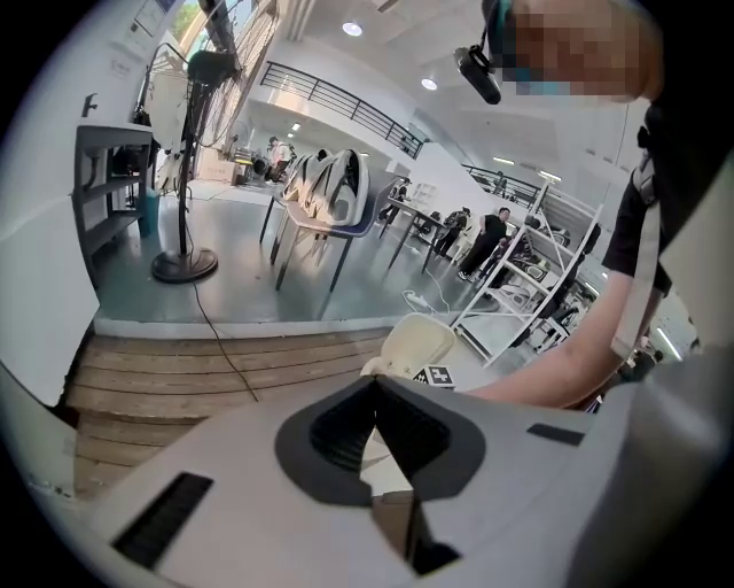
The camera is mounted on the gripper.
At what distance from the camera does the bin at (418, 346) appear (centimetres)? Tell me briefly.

Somewhere near 52.2 cm.

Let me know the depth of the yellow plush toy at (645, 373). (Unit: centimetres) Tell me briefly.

The camera can't see the yellow plush toy from here.

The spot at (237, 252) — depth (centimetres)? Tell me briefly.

Depth: 104.1 cm.

